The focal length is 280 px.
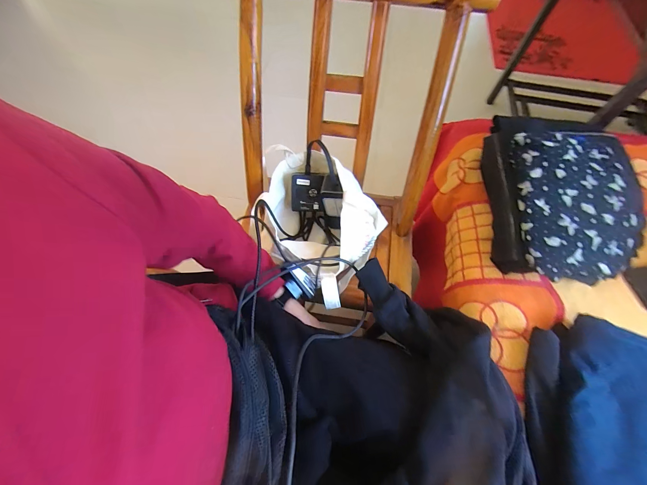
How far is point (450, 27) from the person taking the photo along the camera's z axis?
432 mm

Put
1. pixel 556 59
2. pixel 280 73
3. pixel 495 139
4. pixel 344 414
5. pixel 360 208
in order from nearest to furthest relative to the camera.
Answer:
pixel 344 414
pixel 360 208
pixel 495 139
pixel 280 73
pixel 556 59

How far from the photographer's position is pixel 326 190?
1.785ft

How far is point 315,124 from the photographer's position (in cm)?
57.7

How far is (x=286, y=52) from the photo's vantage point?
659mm

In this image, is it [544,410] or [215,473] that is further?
[544,410]

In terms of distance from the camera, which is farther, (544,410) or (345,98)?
(345,98)

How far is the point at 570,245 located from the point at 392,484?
0.42 meters

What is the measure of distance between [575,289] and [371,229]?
360mm

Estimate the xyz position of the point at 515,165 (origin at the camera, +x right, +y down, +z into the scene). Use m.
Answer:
(0.346, -0.139, 0.507)

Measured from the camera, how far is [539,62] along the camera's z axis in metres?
1.57

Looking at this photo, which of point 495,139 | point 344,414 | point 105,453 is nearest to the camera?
point 105,453

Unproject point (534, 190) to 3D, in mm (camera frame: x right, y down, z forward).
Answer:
(357, -89, 476)

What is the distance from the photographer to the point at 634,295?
0.48m

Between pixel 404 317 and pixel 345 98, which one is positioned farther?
pixel 345 98

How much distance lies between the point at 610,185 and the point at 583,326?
0.24 meters

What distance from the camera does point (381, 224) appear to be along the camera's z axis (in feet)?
2.07

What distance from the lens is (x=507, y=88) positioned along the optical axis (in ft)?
4.14

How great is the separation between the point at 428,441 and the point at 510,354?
220mm

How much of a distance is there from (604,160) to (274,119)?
0.82 metres

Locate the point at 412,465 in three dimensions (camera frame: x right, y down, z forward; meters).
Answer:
(0.097, 0.242, 0.306)

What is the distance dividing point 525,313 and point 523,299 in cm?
2.3

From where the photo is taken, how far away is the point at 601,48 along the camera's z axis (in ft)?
4.62
